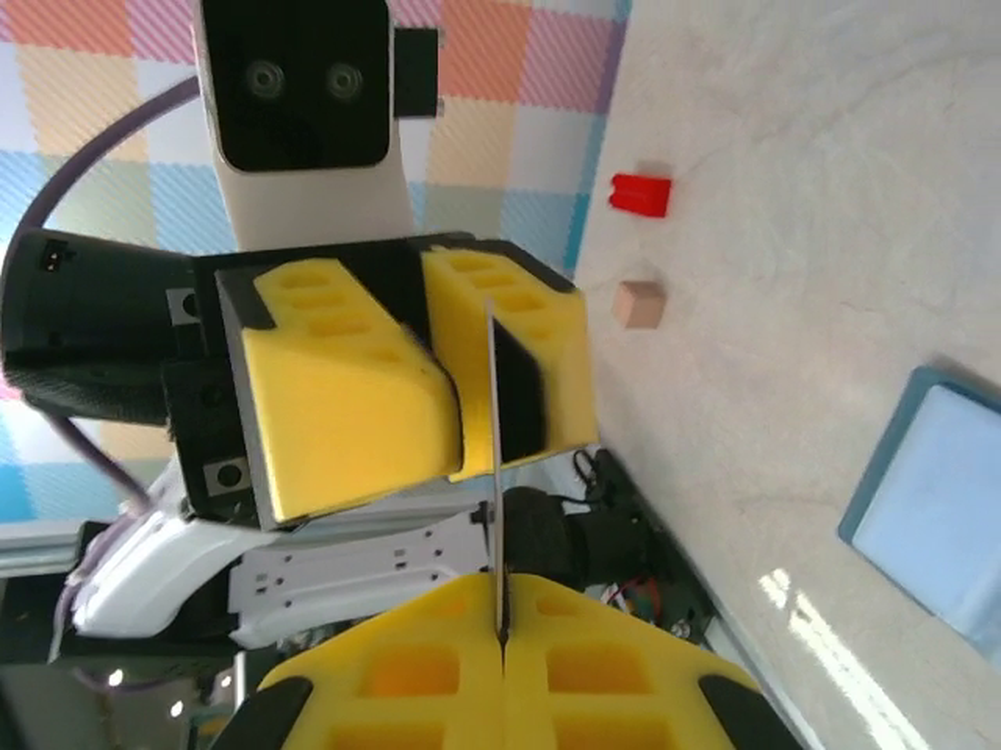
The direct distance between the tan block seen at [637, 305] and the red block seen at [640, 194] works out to 92 mm.
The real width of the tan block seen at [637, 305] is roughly 41 mm.
